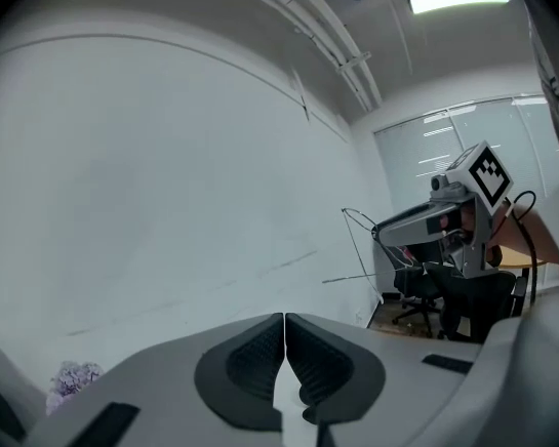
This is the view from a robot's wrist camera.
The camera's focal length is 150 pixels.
For this photo, is the point at (319, 156) or the point at (372, 321) closer to the camera?
the point at (319, 156)

Which sits closer to the camera, the point at (289, 199) or the point at (384, 255), in this frame?
the point at (289, 199)

Find the distance between the point at (220, 215) and the camera. Give it in millimeters.
470 mm

dist the point at (220, 215) to the point at (310, 216) in millimeters?
475 mm

From the camera's point of view, which is nearer: the point at (405, 138) or the point at (310, 216)?
the point at (310, 216)

